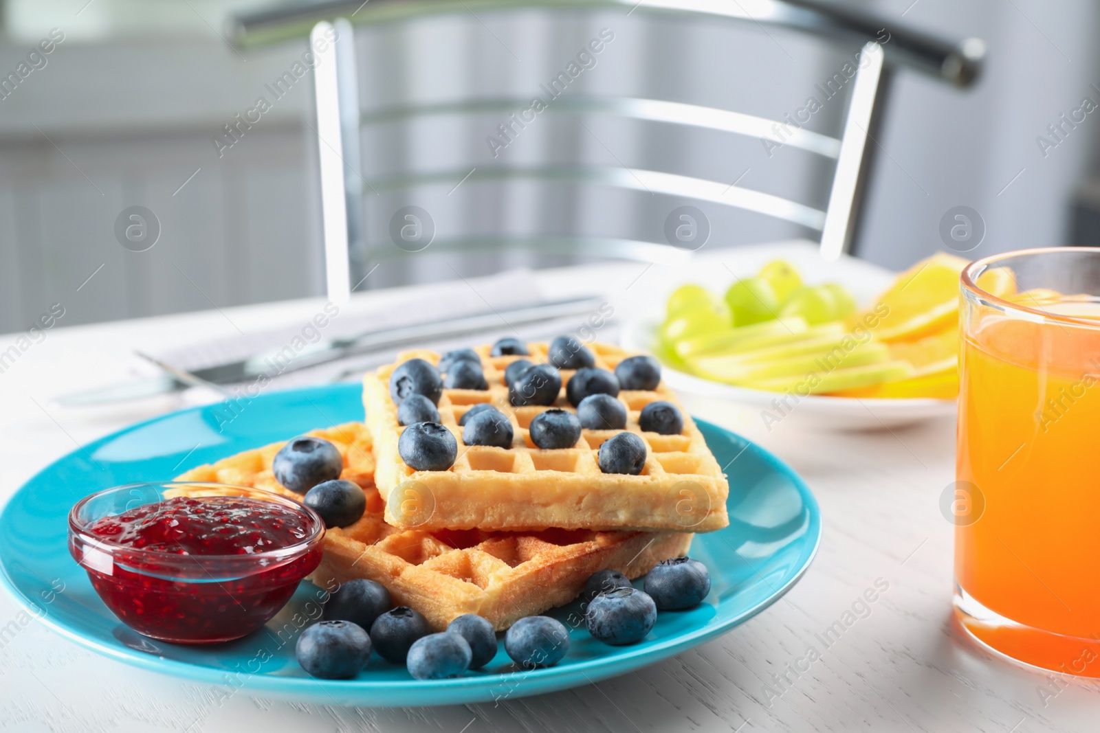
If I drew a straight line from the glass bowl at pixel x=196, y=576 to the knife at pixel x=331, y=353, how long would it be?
9 inches or so.
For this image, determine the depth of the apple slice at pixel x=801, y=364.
The apple slice at pixel x=801, y=364 sits about 23 inches away.
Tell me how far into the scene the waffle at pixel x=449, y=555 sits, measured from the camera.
The depth is 18 inches.
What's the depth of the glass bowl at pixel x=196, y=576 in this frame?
17 inches from the camera.
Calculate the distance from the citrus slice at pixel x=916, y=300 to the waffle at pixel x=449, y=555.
10 inches or so.
